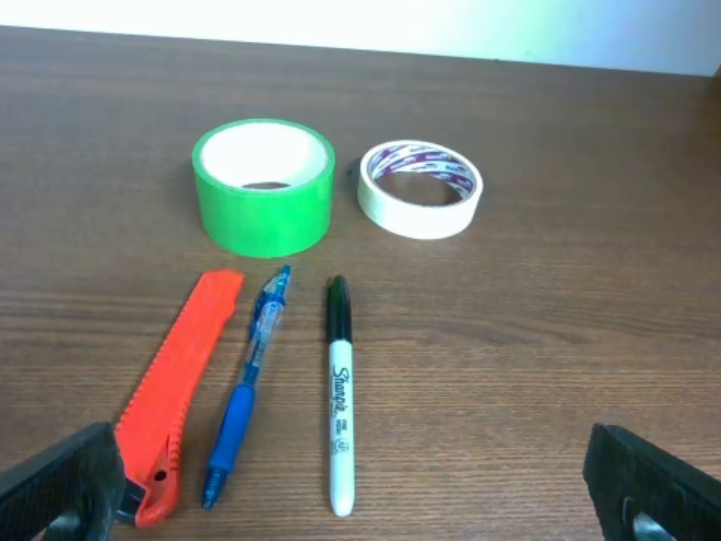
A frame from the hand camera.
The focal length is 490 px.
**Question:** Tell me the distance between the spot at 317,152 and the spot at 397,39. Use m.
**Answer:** I'd say 0.314 m.

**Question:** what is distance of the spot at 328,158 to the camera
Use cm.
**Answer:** About 31.6 cm from the camera.

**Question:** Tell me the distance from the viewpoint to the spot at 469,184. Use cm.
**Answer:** Maybe 36.9 cm.

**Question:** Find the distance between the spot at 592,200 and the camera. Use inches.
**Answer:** Its depth is about 15.9 in.

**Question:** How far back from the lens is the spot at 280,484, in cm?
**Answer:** It's 21.9 cm away.

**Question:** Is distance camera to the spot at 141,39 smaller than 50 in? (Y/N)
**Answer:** Y.

